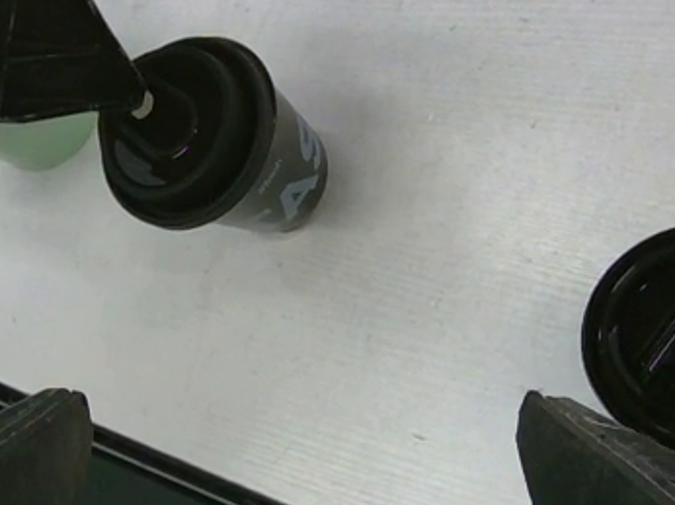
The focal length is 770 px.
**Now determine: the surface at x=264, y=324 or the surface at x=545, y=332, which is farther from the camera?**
The surface at x=264, y=324

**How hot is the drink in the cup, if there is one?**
I can't tell from the photo.

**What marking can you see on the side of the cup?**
It has large pale grey lettering on its dark side.

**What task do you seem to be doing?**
Probably handling a lidded cup.

